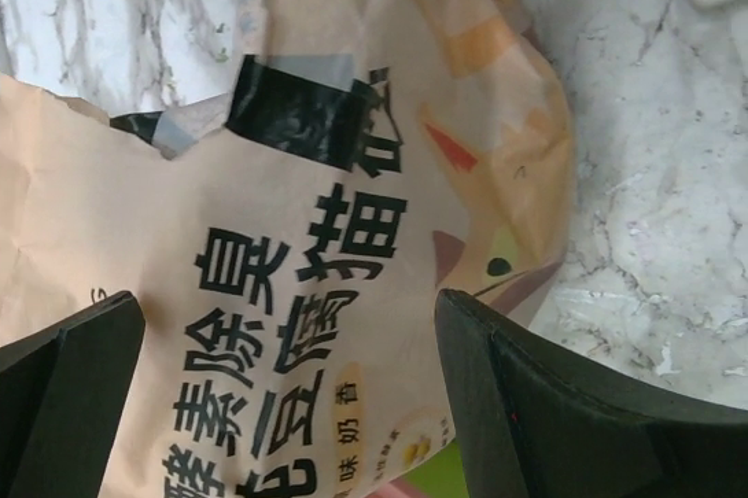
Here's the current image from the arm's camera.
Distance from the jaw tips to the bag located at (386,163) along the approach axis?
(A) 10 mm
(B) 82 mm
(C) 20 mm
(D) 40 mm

(C)

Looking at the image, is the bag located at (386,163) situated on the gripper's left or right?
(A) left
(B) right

(B)

